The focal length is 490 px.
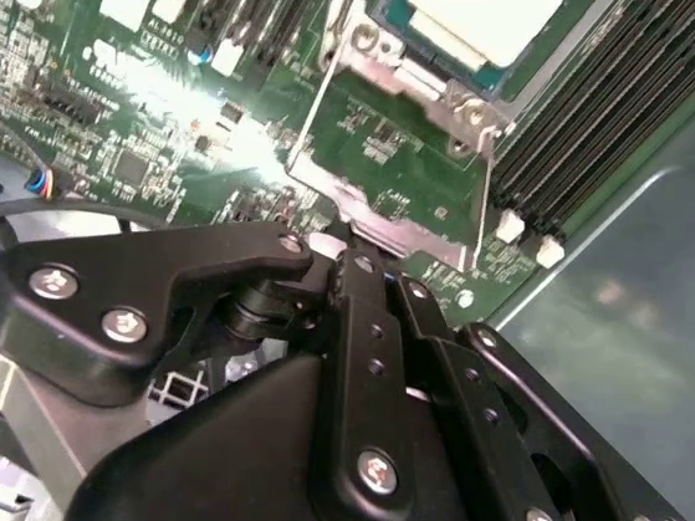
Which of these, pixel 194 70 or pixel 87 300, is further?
pixel 194 70

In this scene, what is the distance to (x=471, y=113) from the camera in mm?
174

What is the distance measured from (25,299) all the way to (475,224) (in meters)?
0.170

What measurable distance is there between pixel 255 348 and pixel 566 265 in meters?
0.146

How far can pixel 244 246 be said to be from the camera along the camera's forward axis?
10.3 cm

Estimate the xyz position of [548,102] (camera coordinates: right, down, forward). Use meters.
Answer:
(0.071, -0.056, 0.176)

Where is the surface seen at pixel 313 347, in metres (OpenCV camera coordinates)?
(-0.007, 0.018, 0.099)

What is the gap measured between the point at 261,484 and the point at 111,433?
0.071 ft

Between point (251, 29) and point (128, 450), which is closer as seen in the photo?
point (128, 450)

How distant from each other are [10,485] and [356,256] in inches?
5.67

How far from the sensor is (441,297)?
0.726 feet

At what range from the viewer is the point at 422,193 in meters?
0.195

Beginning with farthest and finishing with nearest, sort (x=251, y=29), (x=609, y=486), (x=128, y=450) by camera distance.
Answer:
(x=251, y=29)
(x=609, y=486)
(x=128, y=450)

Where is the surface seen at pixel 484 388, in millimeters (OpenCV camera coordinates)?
(26, 24, 94)

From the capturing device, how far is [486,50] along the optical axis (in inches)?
6.31

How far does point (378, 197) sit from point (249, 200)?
0.168ft

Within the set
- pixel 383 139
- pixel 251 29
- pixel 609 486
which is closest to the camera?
pixel 609 486

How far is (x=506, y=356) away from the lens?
117 millimetres

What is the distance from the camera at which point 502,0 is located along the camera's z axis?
0.153 meters

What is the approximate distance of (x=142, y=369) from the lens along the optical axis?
66 millimetres

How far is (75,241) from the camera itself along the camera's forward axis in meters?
0.077

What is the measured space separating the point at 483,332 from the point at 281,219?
0.335 ft

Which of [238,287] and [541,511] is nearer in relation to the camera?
[541,511]
